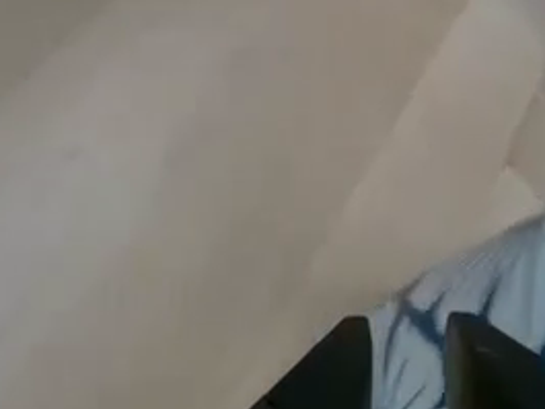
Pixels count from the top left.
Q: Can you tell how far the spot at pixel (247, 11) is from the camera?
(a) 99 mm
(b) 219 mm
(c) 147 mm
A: b
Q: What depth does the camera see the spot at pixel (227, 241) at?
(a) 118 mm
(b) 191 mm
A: b
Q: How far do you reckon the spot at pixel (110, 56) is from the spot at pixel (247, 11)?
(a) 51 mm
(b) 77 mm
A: a
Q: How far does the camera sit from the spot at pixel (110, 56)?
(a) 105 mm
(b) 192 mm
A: b
